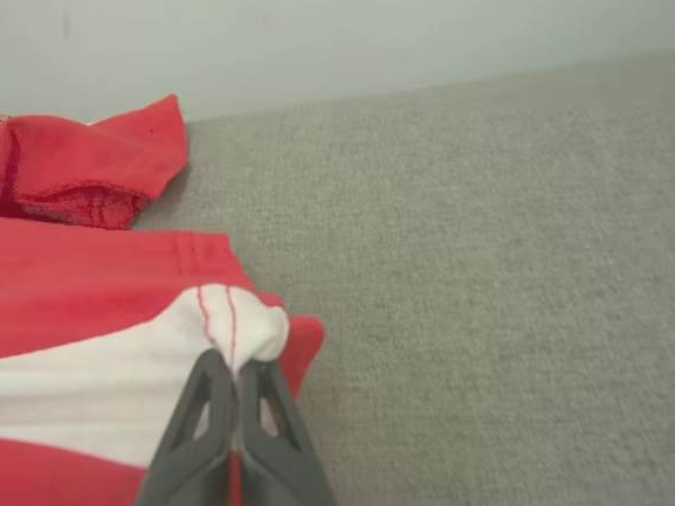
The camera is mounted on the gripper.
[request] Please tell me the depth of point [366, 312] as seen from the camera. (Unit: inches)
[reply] ~7.6in
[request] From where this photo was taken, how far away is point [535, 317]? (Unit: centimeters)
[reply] ~18.7cm
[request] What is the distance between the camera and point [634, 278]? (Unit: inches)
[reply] ~7.7in
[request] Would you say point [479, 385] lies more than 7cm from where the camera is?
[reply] Yes
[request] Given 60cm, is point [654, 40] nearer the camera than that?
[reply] Yes
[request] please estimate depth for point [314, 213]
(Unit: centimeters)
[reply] ~23.2cm
